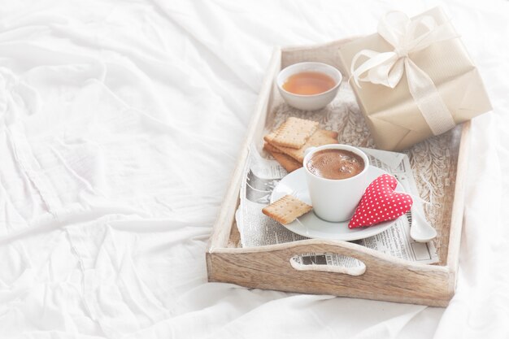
**How long would a straight line from the wooden tray at [377, 264] to the ribbon bow at [402, 63] be in mm?**
317

**What's the distance from my viewpoint to the wooden tray at [377, 264] in mm?**
1003

**Quick check: width of the wooden tray at [377, 264] in mm?**
264

**Along the viewing direction, how far away is the white saucer at [319, 224] in mm?**
1103

**How far is the ribbon bow at [402, 63] from where the picture was taken in mm?**
1220

**gripper aperture needed for the white coffee cup at [336, 189] in mm?**
62

